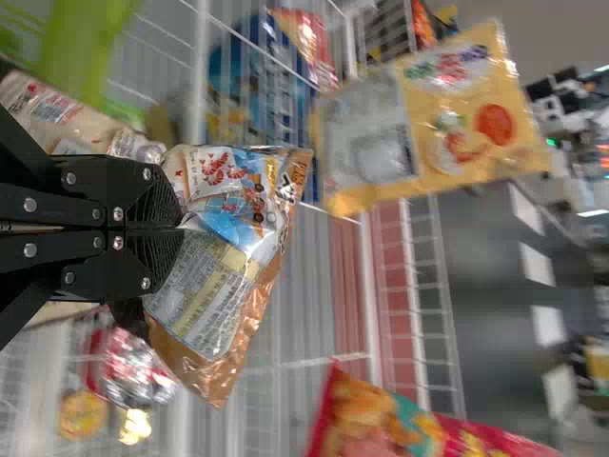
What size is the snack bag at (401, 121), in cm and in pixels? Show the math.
Real span ≈ 22.3 cm
Edge pixels: (316, 141), (522, 94)
Span in the image = sqrt((522 - 316)^2 + (141 - 94)^2) = 211 px
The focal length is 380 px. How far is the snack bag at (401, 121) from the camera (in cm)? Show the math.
Distance = focal length * real span / span in the image = 380 * 22.3 / 211 = 40.2 cm
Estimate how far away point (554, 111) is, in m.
6.634
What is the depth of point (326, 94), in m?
0.469
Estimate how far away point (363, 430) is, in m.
0.323
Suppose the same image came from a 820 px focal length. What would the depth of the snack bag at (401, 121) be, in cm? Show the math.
Distance = focal length * real span / span in the image = 820 * 22.3 / 211 = 86.7 cm
